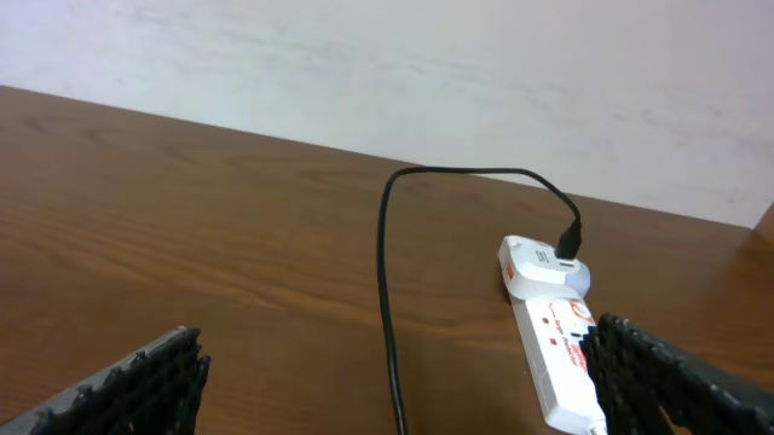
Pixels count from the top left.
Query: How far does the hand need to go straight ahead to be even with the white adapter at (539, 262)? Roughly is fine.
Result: Approximately 22 cm.
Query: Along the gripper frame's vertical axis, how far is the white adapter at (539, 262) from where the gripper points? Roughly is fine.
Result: Down 11 cm.
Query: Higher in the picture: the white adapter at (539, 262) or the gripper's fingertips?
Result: The white adapter at (539, 262).
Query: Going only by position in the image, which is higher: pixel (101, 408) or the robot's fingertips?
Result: The robot's fingertips.
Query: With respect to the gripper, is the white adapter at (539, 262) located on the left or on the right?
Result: Right.
